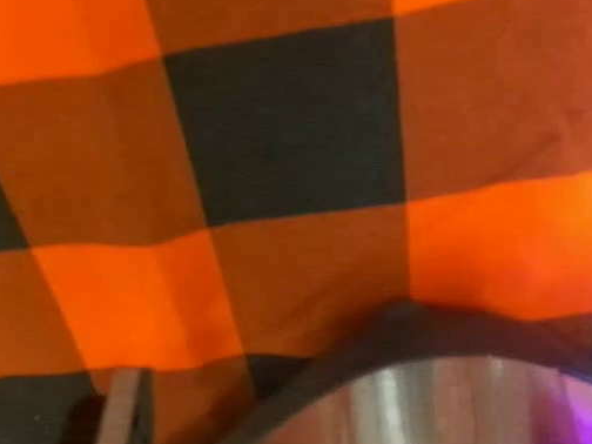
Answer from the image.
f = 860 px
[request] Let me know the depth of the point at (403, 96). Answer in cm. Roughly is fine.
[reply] Around 16 cm
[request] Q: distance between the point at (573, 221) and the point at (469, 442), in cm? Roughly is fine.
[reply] Around 5 cm
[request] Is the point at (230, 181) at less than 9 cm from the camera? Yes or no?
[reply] No
